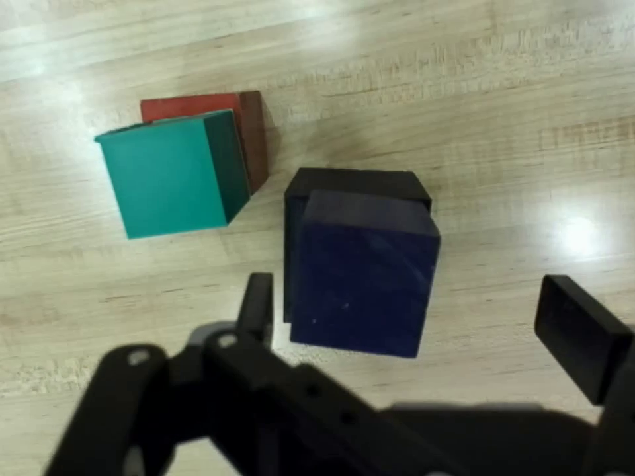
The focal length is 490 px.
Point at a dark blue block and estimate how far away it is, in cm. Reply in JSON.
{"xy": [364, 291], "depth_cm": 17.3}
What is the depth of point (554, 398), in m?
0.317
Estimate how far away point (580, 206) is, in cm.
27.7
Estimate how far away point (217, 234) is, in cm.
30.1
